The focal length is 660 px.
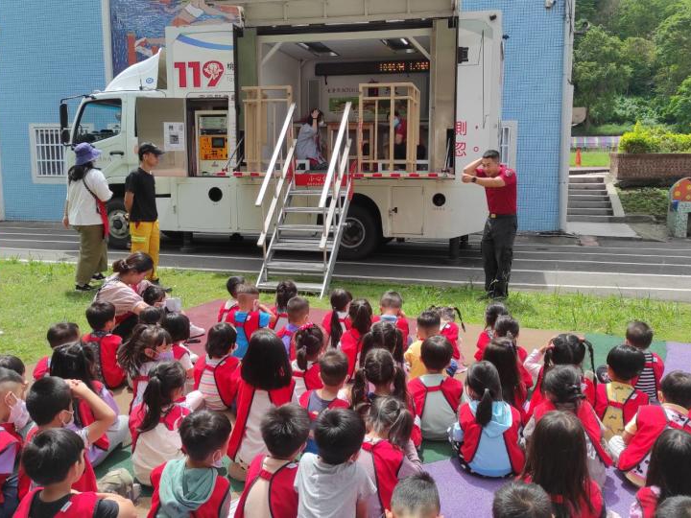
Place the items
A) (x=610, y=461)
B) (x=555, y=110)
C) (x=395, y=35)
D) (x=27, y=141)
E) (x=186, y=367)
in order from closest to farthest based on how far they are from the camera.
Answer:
1. (x=610, y=461)
2. (x=186, y=367)
3. (x=395, y=35)
4. (x=555, y=110)
5. (x=27, y=141)

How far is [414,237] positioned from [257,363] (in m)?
7.05

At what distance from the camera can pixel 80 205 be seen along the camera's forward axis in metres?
8.05

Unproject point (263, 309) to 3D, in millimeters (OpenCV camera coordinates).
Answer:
(-673, 413, 5393)

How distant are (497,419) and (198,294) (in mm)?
5587

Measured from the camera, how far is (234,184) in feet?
35.2

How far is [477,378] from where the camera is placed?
11.5ft

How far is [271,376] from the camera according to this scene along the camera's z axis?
3487 millimetres

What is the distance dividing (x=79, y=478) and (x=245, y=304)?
2.58 m

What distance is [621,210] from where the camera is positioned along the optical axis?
1704 centimetres

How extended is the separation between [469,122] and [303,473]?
299 inches

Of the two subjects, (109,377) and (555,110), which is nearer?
(109,377)

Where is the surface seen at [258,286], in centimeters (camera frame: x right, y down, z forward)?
(-110, 35, 832)

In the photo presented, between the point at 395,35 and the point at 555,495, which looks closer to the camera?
the point at 555,495

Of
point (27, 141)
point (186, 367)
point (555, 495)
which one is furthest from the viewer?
point (27, 141)

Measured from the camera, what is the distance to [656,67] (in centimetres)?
4807

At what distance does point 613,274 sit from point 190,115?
282 inches

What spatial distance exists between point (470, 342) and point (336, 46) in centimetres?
670

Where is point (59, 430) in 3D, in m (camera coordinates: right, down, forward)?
(-1.04, 0.62, 2.39)

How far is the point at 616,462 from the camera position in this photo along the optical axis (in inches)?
141

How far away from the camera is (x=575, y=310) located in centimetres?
740

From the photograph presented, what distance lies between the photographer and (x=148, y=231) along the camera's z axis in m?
7.99

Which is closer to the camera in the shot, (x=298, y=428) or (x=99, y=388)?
(x=298, y=428)
